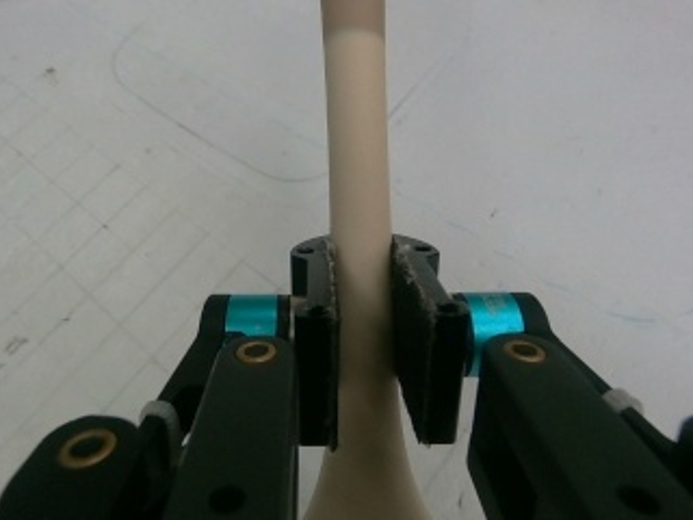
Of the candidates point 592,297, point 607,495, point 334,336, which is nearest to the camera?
point 607,495

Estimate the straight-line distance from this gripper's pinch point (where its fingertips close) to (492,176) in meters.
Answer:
0.101

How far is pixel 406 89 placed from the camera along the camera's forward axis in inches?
8.21

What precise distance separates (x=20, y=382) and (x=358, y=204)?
14.5 cm

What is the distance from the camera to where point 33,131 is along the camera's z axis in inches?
8.37

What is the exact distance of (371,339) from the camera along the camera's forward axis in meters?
0.103

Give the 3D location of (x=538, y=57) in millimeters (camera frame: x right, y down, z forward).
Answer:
(83, -89, 212)

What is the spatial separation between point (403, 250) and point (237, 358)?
4.8 centimetres

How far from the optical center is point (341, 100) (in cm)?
10.4

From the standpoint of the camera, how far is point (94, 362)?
16.3 cm

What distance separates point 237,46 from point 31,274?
14.1 centimetres

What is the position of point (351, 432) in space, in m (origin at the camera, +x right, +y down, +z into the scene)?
(0.001, 0.038, 0.103)

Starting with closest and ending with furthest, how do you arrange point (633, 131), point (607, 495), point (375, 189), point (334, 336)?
point (607, 495)
point (334, 336)
point (375, 189)
point (633, 131)

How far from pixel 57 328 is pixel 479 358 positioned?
0.523ft

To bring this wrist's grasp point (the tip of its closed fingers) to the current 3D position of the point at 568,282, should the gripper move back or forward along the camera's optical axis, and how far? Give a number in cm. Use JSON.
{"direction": "forward", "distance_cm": 5.5}

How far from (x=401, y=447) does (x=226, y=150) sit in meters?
0.144

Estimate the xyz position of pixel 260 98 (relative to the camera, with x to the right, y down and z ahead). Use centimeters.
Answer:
(-3.9, -7.3, 21.2)

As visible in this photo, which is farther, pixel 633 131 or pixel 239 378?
pixel 633 131

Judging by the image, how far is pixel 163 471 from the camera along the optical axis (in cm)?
6.0

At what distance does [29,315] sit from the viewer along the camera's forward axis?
0.172 meters

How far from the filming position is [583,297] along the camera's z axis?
16.5 centimetres

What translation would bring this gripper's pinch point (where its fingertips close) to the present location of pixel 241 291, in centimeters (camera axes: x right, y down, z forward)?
(-3.9, 0.5, 5.9)

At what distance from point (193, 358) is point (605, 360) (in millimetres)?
135

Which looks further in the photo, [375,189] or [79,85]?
[79,85]

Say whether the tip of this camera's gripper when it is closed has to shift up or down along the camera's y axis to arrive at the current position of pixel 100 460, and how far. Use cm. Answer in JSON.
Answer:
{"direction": "down", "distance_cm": 1.6}

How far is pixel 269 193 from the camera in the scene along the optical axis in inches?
7.46

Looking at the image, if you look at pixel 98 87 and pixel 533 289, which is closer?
pixel 533 289
